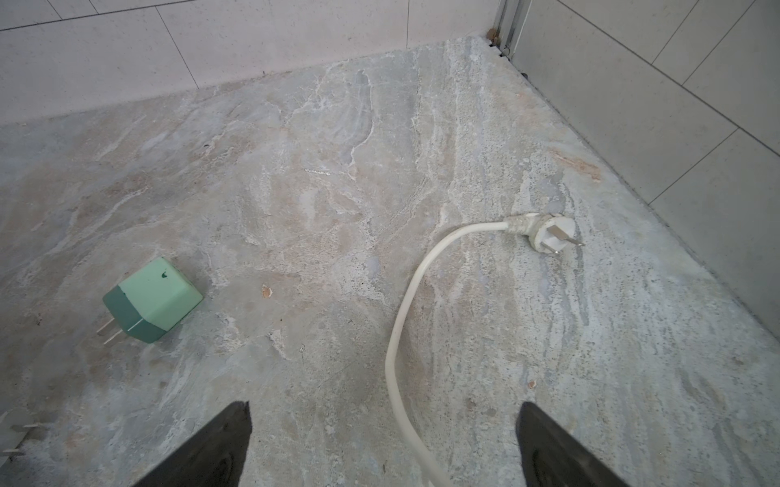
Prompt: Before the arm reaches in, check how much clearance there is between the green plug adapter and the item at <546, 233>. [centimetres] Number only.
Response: 24.5

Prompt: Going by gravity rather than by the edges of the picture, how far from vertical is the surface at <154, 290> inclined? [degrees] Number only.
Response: 86

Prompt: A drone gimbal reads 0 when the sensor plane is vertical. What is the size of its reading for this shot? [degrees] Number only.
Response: 56

